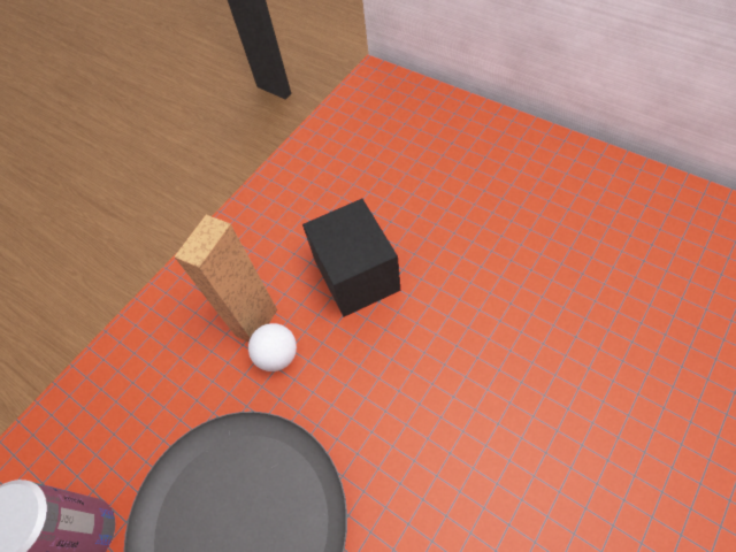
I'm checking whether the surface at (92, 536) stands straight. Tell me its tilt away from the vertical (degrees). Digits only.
0
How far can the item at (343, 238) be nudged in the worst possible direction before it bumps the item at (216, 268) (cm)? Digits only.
6.8
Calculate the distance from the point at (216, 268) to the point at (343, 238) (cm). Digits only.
15.4
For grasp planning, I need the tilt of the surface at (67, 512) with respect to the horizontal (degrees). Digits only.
90
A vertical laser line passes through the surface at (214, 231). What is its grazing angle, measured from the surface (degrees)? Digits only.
89
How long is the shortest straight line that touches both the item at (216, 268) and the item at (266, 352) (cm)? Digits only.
0.5
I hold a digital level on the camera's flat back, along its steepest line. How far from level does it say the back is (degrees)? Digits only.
31
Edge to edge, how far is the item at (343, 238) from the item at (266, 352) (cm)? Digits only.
6.2
